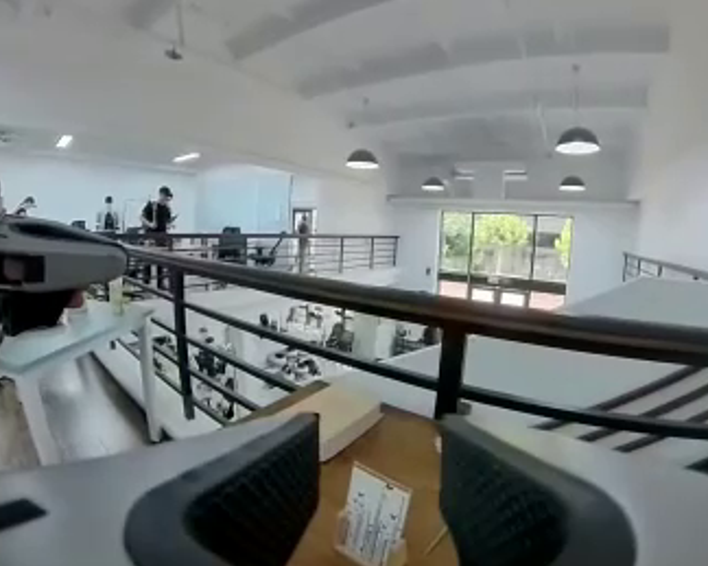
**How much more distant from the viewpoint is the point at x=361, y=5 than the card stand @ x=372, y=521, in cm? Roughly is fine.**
246

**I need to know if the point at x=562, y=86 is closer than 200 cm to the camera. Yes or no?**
No

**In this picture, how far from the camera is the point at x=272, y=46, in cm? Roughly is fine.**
371

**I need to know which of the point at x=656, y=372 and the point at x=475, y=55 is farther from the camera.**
point at x=475, y=55

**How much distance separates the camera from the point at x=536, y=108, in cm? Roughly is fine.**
427

